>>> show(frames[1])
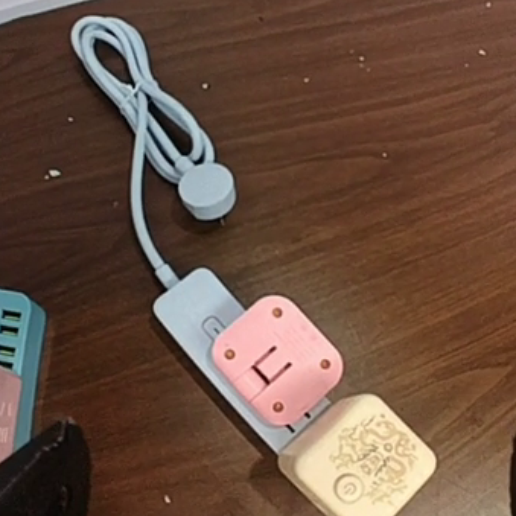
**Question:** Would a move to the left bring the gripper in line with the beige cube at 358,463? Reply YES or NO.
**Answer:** NO

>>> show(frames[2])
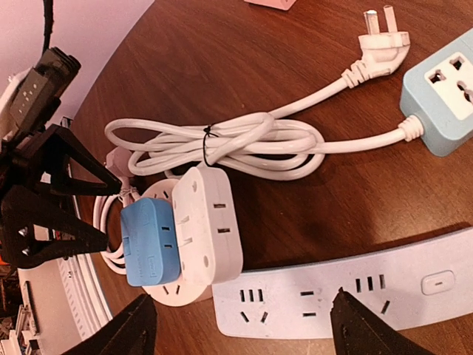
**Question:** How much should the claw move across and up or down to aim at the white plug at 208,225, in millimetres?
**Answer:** 17 millimeters left and 17 millimeters up, roughly.

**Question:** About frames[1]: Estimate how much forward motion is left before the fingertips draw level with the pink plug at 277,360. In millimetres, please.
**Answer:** Looks like 148 millimeters.

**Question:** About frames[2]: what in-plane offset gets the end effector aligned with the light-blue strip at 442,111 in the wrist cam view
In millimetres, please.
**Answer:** Roughly 106 millimeters right and 78 millimeters up.

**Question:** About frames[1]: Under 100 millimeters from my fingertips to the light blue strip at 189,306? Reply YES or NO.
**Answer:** NO

